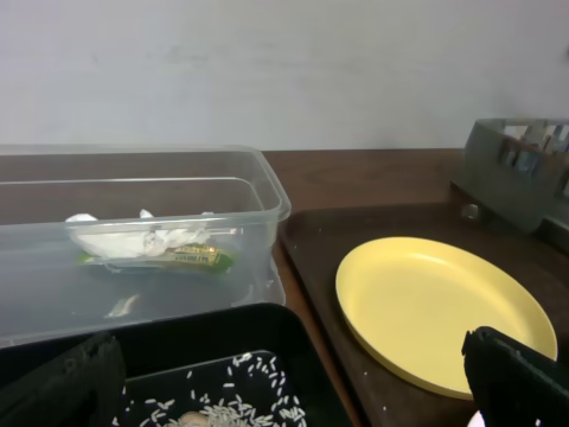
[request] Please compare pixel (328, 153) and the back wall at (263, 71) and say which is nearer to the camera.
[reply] back wall at (263, 71)
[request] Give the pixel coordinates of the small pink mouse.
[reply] Can't see any small pink mouse.
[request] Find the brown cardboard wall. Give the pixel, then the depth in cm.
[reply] Not visible.
